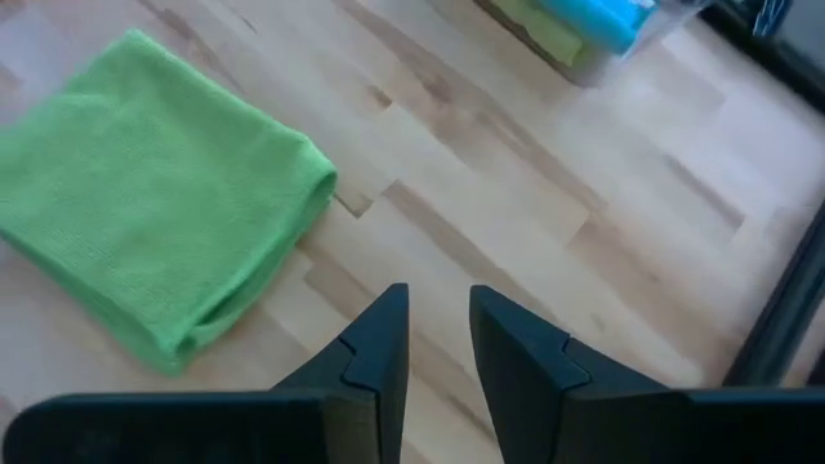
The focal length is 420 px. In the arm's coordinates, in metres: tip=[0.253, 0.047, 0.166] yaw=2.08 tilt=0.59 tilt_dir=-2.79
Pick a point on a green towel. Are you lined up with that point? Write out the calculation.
Green towel: at (168, 191)
Going straight down, the gripper lands at: (397, 316)
Gap right in the image ≈ -0.153 m
Gap up in the image ≈ 0.079 m
Image right, in the arm's axes = (cos(yaw), sin(yaw)) = (cos(2.08), sin(2.08)) = (-0.487, 0.873)
Image up, in the arm's axes = (-sin(yaw), cos(yaw)) = (-0.873, -0.487)
Move = gap right × image right + gap up × image up = -0.153 × (-0.487, 0.873) + 0.079 × (-0.873, -0.487) = (0.006, -0.172) m
Goal = tip + move = (0.253, 0.047) + (0.006, -0.172) = (0.259, -0.125) m
Length of the move = √(0.006² + (-0.172)²) = 0.172 m
Lined up (within 0.02 m)? 0.172 ≥ 0.02, so no
